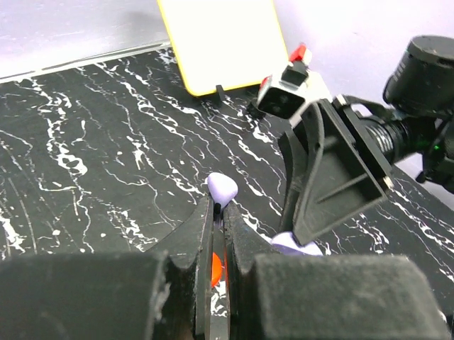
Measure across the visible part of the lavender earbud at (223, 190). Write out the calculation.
Actual size: about 1.4 cm
Endpoints: (210, 194), (237, 187)
Size in the image = sqrt((237 - 210)^2 + (194 - 187)^2) = 28 px
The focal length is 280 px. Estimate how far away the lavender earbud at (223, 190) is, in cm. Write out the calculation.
Depth = focal length * actual size / size in the image = 280 * 1.4 / 28 = 14.0 cm
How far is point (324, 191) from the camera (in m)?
0.22
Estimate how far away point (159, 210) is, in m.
0.36
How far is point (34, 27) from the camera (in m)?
0.42
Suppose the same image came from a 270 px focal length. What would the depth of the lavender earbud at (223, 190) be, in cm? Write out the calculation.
Depth = focal length * actual size / size in the image = 270 * 1.4 / 28 = 13.5 cm
